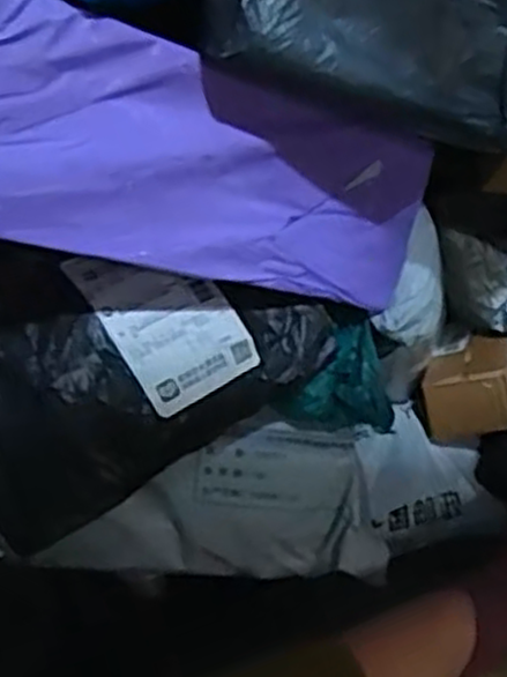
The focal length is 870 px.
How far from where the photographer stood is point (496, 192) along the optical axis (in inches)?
24.79

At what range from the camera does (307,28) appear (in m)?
0.436

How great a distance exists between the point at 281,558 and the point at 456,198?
0.290 metres

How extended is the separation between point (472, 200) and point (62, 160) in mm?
322

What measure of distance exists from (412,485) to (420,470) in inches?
0.54

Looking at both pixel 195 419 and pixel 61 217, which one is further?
pixel 195 419

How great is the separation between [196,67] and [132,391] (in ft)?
0.646

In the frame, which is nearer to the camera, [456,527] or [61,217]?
[61,217]

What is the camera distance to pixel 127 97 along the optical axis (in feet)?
1.515

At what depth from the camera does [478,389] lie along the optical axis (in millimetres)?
667

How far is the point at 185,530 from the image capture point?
61.0cm

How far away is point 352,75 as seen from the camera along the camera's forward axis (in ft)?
1.454

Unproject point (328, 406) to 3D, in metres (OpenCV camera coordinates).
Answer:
(0.051, 0.044, 0.586)

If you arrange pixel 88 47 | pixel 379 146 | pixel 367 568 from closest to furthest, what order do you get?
pixel 88 47, pixel 379 146, pixel 367 568

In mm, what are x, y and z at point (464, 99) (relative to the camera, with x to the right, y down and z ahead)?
(113, -128, 446)

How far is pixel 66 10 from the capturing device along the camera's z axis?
0.437 meters

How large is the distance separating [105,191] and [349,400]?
0.216 m

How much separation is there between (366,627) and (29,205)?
0.959 feet

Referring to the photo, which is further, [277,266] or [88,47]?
[277,266]

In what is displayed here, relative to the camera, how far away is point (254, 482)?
59.4 centimetres

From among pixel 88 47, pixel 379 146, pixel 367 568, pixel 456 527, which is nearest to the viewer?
pixel 88 47

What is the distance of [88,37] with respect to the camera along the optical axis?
1.455ft

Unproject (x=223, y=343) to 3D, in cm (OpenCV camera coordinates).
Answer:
(-1.8, 0.2, 55.7)
